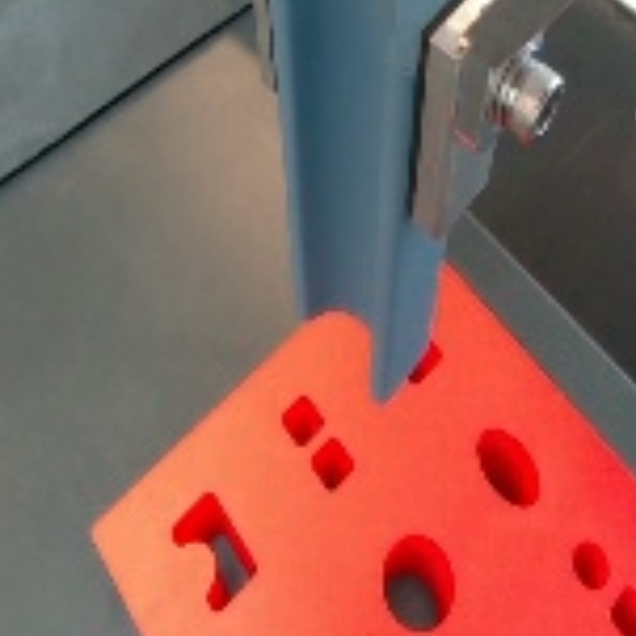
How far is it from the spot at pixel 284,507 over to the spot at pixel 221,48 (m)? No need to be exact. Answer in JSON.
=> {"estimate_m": 0.33}
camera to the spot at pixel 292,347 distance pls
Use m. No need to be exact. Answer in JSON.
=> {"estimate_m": 0.38}
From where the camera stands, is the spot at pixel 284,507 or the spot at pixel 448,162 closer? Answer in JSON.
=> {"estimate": "spot at pixel 448,162"}
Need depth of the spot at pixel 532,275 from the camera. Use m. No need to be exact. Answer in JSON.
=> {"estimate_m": 0.46}
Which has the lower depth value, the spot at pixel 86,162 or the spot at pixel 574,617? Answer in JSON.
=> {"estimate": "spot at pixel 574,617"}
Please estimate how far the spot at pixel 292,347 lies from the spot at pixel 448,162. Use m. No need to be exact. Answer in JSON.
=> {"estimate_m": 0.26}
